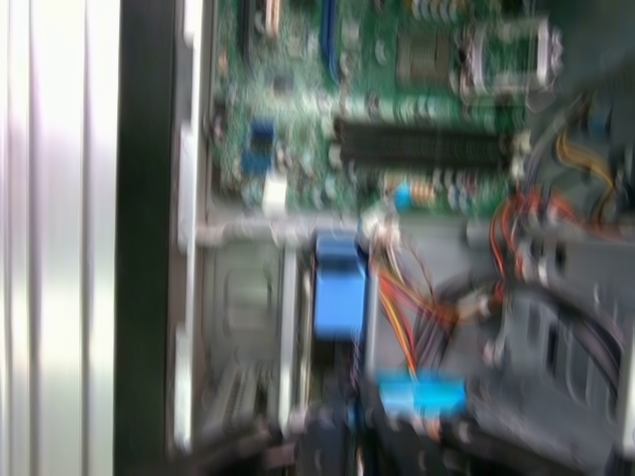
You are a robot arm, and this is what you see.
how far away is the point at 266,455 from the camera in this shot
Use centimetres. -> 9.8
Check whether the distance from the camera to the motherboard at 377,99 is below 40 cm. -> yes
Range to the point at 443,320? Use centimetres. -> 27.7
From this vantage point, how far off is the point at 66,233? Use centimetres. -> 30.6
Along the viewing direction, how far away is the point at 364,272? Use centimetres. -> 16.6
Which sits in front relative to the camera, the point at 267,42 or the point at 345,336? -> point at 345,336
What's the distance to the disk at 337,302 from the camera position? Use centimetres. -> 16.5
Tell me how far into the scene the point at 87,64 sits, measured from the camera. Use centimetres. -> 29.9
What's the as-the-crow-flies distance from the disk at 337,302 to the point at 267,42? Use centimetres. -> 22.1
